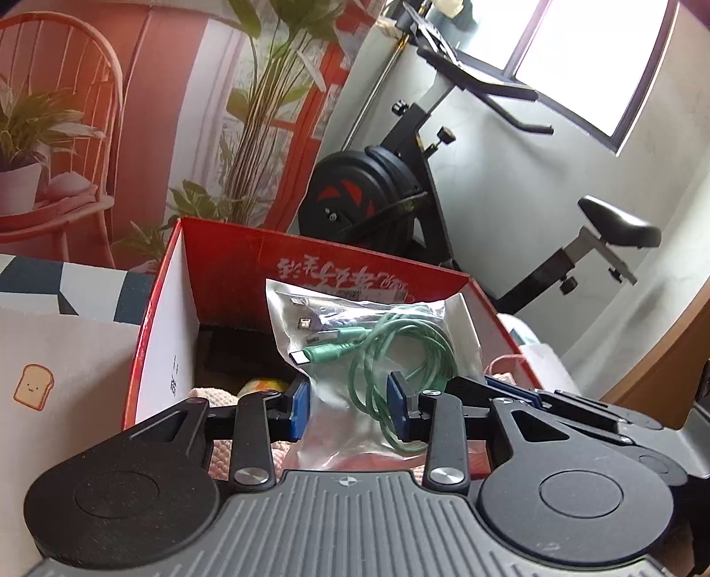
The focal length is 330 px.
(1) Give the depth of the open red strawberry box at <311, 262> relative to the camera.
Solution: ~29.8 centimetres
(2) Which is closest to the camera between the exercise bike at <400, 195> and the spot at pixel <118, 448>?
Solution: the spot at pixel <118, 448>
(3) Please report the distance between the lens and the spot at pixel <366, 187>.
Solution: ~101.6 centimetres
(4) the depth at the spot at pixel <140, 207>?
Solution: ~54.7 centimetres
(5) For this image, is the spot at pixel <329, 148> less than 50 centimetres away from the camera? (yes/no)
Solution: no
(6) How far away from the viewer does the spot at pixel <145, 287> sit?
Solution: ~34.2 centimetres
